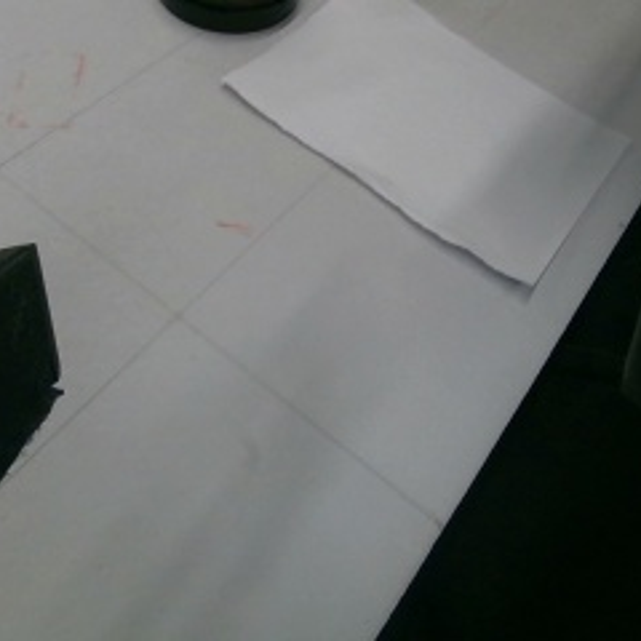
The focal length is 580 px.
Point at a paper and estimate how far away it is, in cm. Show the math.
Location: (479, 153)
Endpoints: (291, 35), (575, 214)
Size in pixels = sqrt((575 - 291)^2 + (214 - 35)^2) = 336 px
Physical size: about 14.8 cm
Distance = focal length * physical size / size in pixels = 580 * 14.8 / 336 = 25.5 cm
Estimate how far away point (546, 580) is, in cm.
18.7
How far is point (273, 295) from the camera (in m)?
0.202
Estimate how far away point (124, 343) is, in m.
0.187
